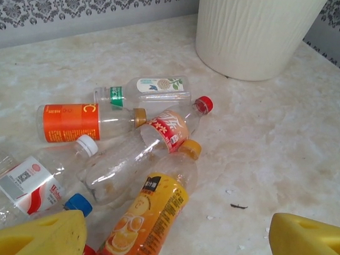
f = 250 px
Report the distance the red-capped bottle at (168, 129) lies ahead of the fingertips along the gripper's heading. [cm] Around 25.1 centimetres to go.
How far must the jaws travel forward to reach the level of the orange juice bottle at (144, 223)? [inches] Around 5.1 inches forward.
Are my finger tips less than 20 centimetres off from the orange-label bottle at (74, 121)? no
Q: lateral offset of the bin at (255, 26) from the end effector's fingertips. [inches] Estimate: 5.3 inches to the right.
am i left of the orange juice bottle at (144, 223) no
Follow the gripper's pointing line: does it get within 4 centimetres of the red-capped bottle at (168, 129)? no
